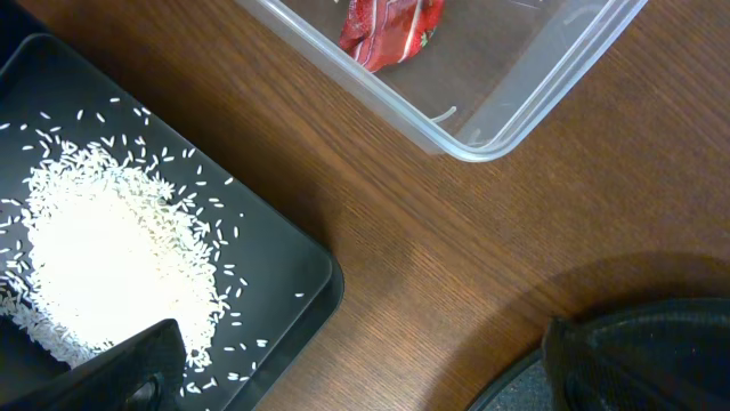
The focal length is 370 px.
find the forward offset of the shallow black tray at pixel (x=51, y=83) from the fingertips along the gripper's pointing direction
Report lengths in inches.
6.9 inches forward.
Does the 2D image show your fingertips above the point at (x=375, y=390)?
Yes.
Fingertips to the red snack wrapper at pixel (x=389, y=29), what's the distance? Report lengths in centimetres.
The gap is 18.4 centimetres.
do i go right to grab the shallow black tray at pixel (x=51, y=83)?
no
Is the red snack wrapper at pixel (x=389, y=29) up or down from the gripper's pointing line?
Shift up.
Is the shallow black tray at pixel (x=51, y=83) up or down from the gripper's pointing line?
Move up.
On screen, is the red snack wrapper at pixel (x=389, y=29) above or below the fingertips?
The red snack wrapper at pixel (x=389, y=29) appears above the fingertips in the picture.
